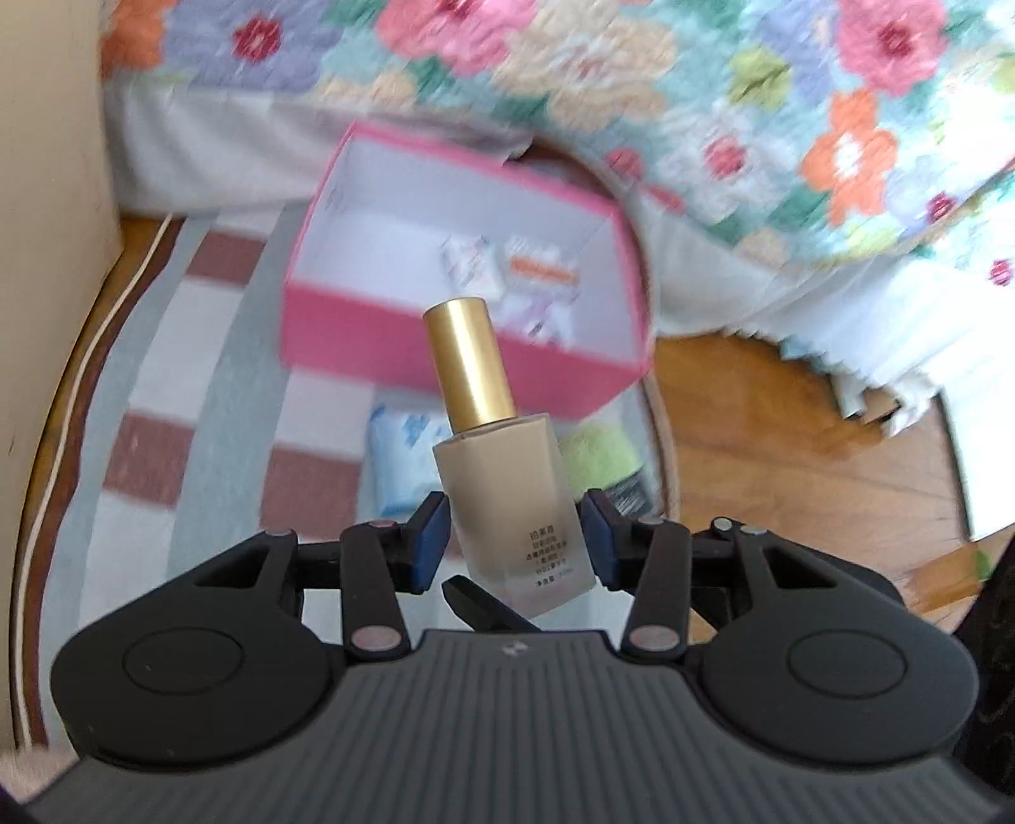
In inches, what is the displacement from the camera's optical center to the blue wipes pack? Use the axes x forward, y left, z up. (13.5, 3.3, -1.8)
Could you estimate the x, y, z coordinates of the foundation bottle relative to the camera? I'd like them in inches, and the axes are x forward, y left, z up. (5.5, 0.1, -1.3)
